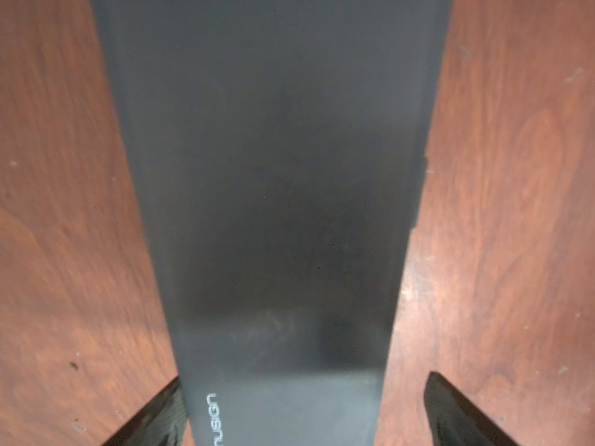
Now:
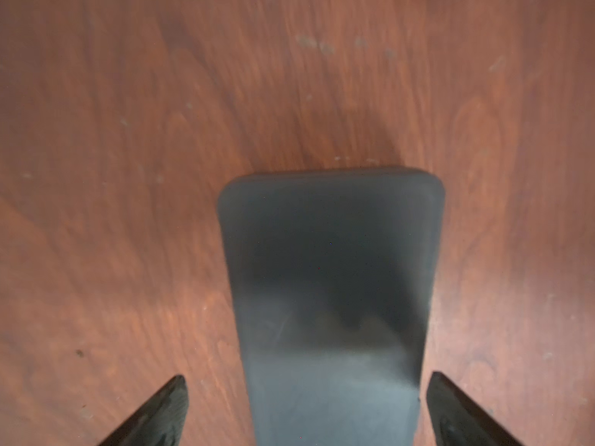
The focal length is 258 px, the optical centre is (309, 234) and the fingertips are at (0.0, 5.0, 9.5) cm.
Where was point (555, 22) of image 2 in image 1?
out of view
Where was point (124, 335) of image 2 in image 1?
[128, 347]
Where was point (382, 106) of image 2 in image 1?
[447, 111]
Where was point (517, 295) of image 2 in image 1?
[546, 314]
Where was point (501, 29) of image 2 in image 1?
[586, 38]
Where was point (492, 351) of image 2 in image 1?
[512, 366]
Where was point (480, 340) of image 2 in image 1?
[503, 355]
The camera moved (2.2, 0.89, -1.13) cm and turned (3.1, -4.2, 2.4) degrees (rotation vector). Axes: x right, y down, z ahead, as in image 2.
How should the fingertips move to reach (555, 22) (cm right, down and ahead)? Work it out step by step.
Same point in image 1: out of view, so can't triangulate
Depth ≈ 8.4 cm
Right of the camera ≈ 8.0 cm
Down from the camera ≈ -6.5 cm
Offset = (right, down, depth) - fingertips = (8.0, -6.5, 8.4) - (0.0, 5.0, 9.5) = (8.0, -11.5, -1.1) cm
Between the fingers? no
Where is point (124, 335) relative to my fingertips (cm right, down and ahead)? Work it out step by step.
Same point in image 1: (128, 347)
Lens distortion: small
Without the rotation = (128, 347) rotated by (-3.1, 4.2, -2.4) degrees = (156, 365)
Disparity in x = 156 - 124 = 32 px
Pixels from centre = 156 - 309 = -153 px
Depth = (focal length × move right - pixels from centre × move ahead) / disparity = (258 × 2.2 - (-153) × (-1.13)) / 32 = (567.6 - 172.89) / 32 = 394.71 / 32 = 12.3 cm
Right of the camera ≈ -8.9 cm
Down from the camera ≈ 4.5 cm
Offset = (right, down, depth) - fingertips = (-8.9, 4.5, 12.3) - (0.0, 5.0, 9.5) = (-8.9, -0.5, 2.8) cm
Between the fingers? no
